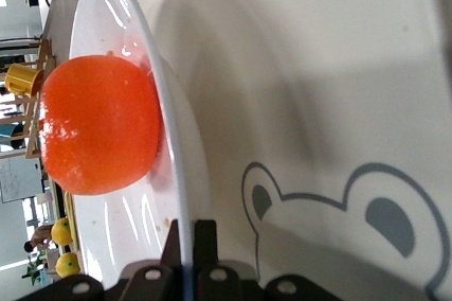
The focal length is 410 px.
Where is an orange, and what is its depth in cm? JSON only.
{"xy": [100, 109], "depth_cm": 19.4}
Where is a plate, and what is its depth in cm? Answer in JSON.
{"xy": [123, 224], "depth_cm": 27.1}
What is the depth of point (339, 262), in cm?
13.5
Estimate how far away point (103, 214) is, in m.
0.277
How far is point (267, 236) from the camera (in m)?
0.175
